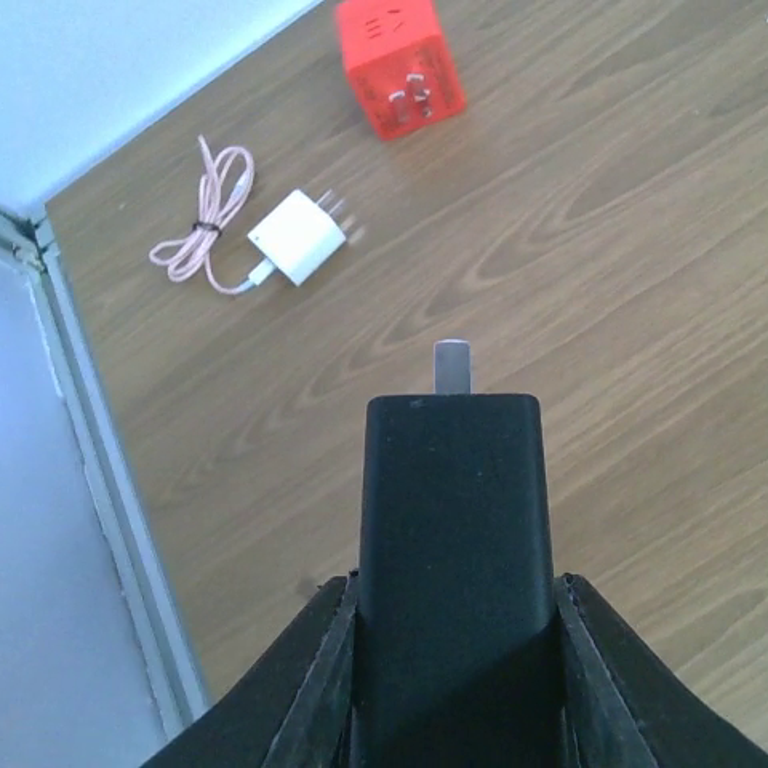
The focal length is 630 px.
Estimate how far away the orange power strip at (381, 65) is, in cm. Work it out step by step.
Real span ≈ 5.8 cm
Endpoints: (348, 77), (445, 44)
Span in the image = √((445 − 348)² + (77 − 44)²) = 102 px
Depth = focal length × real span / span in the image = 630 × 5.8 / 102 = 35.8 cm
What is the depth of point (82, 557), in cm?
35.1
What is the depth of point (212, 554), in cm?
33.8
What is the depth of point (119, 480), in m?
0.373
